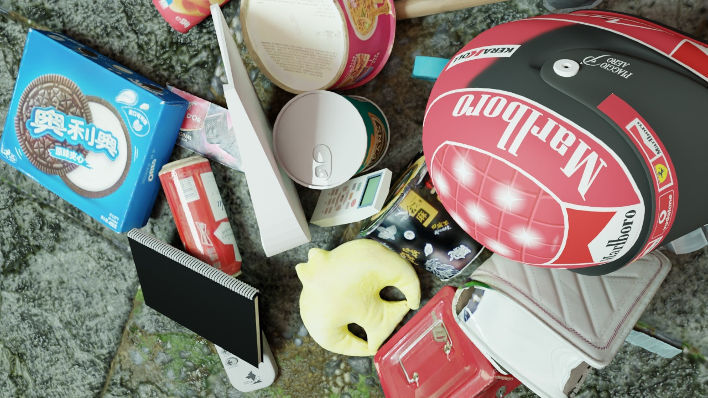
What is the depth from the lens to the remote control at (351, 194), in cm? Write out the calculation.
Opposite edges: (312, 214), (389, 188)
Real span parallel to the image plane ≈ 9.7 cm
Apparent span = √((389 - 312)² + (214 - 188)²) = 81 px
Focal length ≈ 510 px
Distance from the camera = focal length × real span / apparent span = 510 × 9.7 / 81 = 61.1 cm
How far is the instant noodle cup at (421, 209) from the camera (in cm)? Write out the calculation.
Opposite edges: (390, 187), (476, 257)
Real span parallel to the image plane ≈ 12.7 cm
Apparent span = √((476 - 390)² + (257 - 187)²) = 111 px
Distance from the camera = focal length × real span / apparent span = 510 × 12.7 / 111 = 58.4 cm
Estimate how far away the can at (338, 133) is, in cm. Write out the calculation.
Opposite edges: (272, 139), (389, 139)
Real span parallel to the image plane ≈ 13.4 cm
Apparent span = 389 - 272 = 117 px
Distance from the camera = focal length × real span / apparent span = 510 × 13.4 / 117 = 58.4 cm
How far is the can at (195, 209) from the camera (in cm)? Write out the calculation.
Opposite edges: (192, 155), (234, 276)
Real span parallel to the image plane ≈ 17.2 cm
Apparent span = √((234 - 192)² + (276 - 155)²) = 128 px
Distance from the camera = focal length × real span / apparent span = 510 × 17.2 / 128 = 68.5 cm
